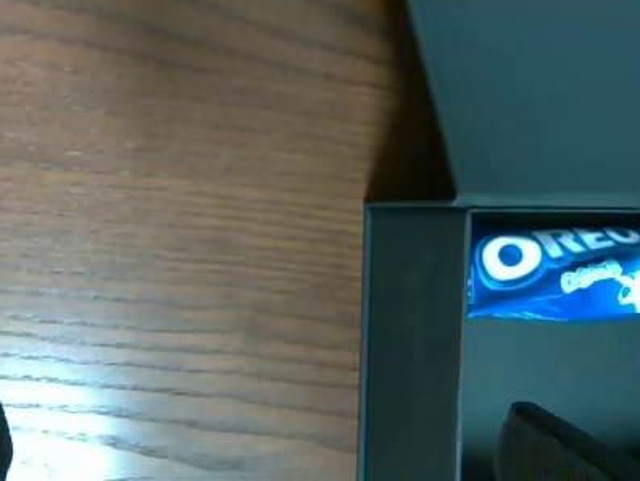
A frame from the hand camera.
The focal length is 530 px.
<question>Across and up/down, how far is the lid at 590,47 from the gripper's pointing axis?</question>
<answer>right by 14.7 cm; up by 5.0 cm</answer>
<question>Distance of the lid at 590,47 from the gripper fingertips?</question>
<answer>about 22.7 cm</answer>
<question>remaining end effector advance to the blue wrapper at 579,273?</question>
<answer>about 13.5 cm</answer>
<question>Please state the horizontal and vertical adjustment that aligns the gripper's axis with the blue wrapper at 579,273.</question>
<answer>right by 15.0 cm; down by 4.4 cm</answer>
